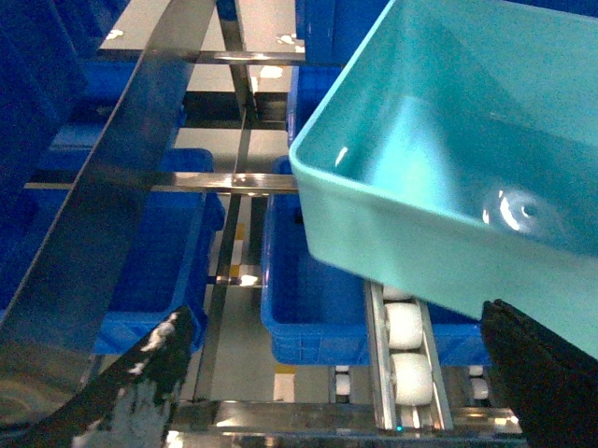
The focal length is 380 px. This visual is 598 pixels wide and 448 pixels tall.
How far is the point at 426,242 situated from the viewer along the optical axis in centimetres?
18.4

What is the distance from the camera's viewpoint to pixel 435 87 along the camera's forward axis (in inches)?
15.17

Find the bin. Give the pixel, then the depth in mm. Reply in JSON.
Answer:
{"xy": [449, 186], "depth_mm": 352}

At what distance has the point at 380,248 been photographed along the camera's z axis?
20.4 cm

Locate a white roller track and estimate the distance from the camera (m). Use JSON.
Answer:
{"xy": [403, 336], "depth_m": 0.246}

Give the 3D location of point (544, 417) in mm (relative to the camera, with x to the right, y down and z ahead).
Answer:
(50, 39, 79)

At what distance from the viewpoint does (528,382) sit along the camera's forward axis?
8.4 centimetres

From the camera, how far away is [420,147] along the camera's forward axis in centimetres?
37.7

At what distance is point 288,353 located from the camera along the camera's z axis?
55.7 centimetres

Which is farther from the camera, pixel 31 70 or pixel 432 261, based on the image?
pixel 31 70

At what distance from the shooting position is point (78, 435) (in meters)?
0.061

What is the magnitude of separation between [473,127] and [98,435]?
389mm

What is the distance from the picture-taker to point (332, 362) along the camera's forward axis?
0.592 metres

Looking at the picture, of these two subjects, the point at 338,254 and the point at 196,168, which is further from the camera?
the point at 196,168

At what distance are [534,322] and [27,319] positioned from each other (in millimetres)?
236

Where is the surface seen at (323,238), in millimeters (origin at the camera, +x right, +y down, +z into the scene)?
(10, 3, 219)

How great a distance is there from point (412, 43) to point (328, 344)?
1.236 ft

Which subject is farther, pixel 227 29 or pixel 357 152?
pixel 227 29

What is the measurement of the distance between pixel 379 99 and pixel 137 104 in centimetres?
21.3
